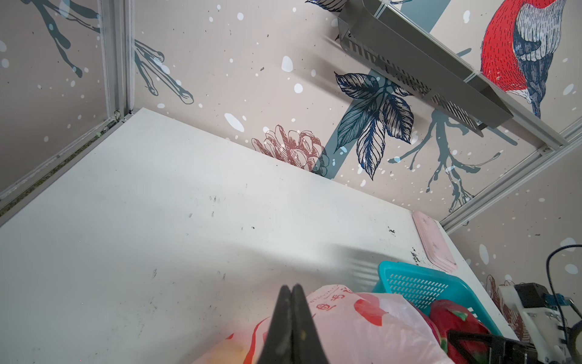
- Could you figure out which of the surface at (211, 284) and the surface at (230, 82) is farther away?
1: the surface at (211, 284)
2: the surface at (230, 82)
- 2
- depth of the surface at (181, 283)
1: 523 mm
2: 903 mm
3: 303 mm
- 3
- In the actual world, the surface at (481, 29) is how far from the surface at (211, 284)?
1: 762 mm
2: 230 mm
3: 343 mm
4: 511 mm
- 1
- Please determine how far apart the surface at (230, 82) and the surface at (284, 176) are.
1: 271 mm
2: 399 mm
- 1
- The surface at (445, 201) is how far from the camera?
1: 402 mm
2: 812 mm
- 2
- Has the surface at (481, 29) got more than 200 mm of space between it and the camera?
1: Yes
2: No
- 1
